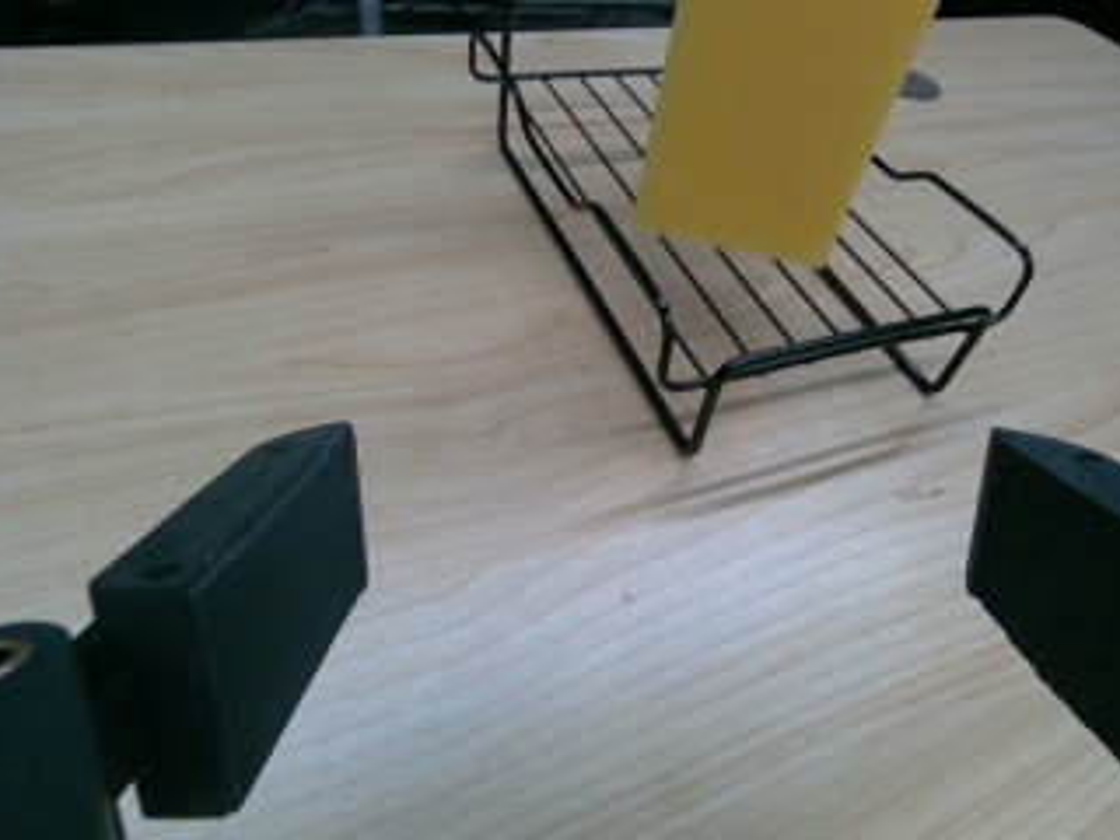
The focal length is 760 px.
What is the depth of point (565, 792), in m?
0.179
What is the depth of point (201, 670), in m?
0.063
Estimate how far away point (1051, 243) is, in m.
0.375
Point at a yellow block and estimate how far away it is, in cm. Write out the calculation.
Position in the image: (782, 78)
Edge pixels: (663, 89), (876, 134)
Apparent size = sqrt((876 - 663)^2 + (134 - 89)^2) = 218 px
Actual size ≈ 6.6 cm
Depth = focal length * actual size / apparent size = 760 * 6.6 / 218 = 23.0 cm
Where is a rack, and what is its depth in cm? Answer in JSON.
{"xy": [715, 316], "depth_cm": 29.9}
